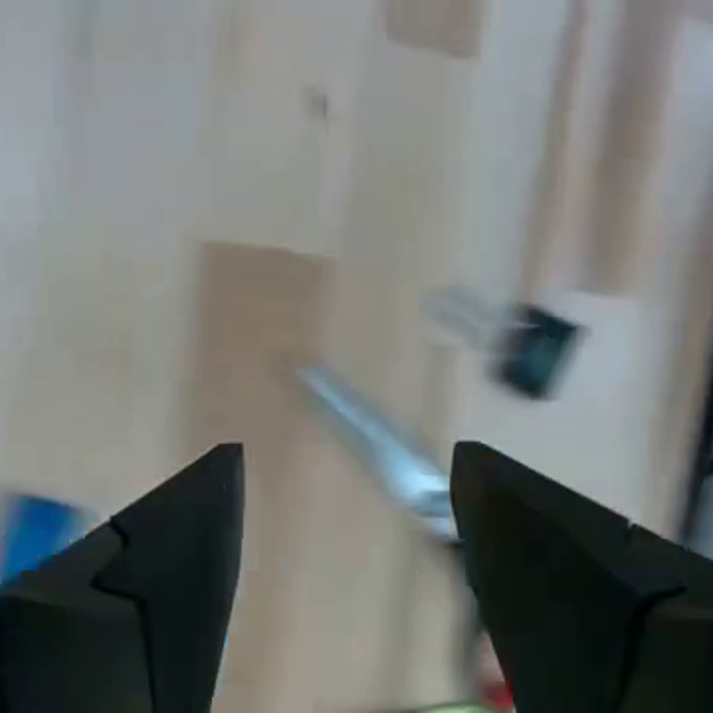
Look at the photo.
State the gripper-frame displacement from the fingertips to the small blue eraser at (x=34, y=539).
left by 9.4 cm / down by 6.8 cm / forward by 7.6 cm
